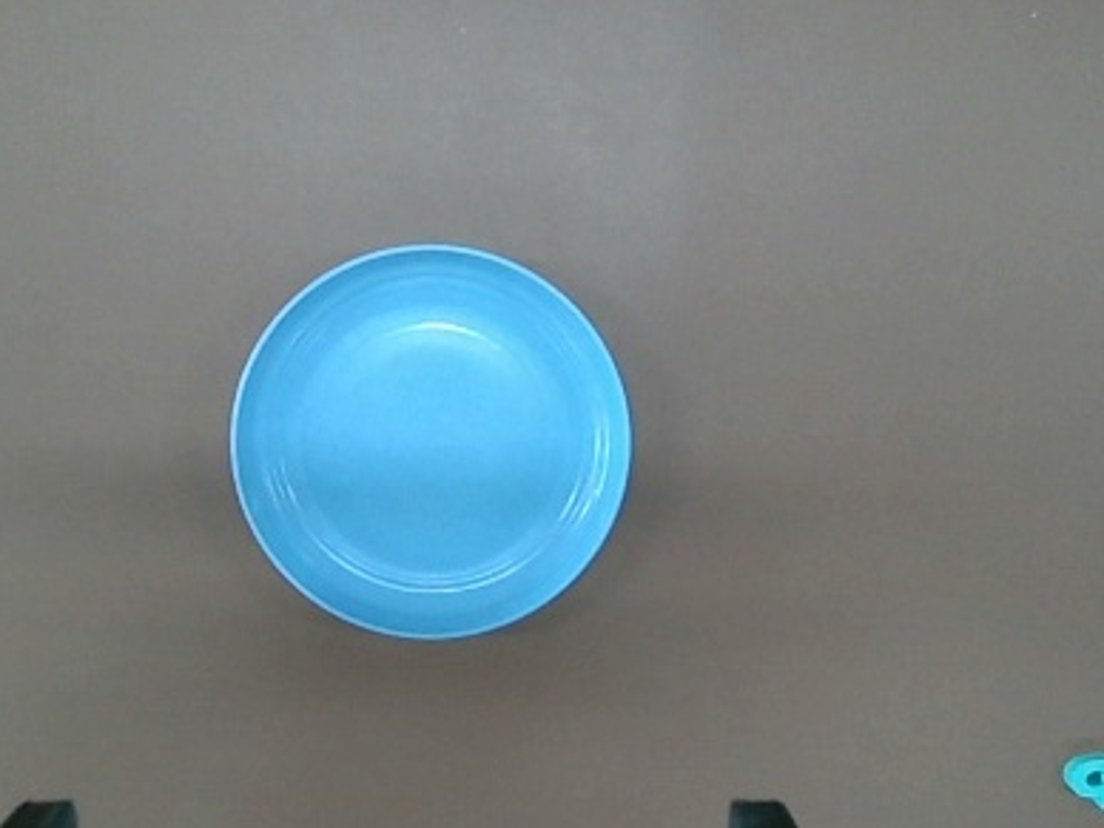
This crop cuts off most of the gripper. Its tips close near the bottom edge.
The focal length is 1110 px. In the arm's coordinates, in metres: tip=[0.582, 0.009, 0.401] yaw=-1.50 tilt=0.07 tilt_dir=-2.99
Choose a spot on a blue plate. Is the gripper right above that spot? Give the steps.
Blue plate: pixel (431, 439)
Going straight down, the gripper lands at: (451, 407)
Offset right in the image ≈ -0.010 m
Offset up in the image ≈ -0.016 m
Image right, in the arm's axes = (cos(yaw), sin(yaw)) = (cos(-1.50), sin(-1.50)) = (0.071, -0.997)
Image up, in the arm's axes = (-sin(yaw), cos(yaw)) = (0.997, 0.071)
Move = offset right · image right + offset up · image up = -0.010 · (0.071, -0.997) + (-0.016) · (0.997, 0.071) = (-0.017, 0.009) m
New position = tip + move = (0.582, 0.009) + (-0.017, 0.009) = (0.565, 0.018) m
Distance to move = √((-0.017)² + 0.009²) = 0.019 m
Lined up (within 0.02 m)? 0.019 < 0.02, so yes
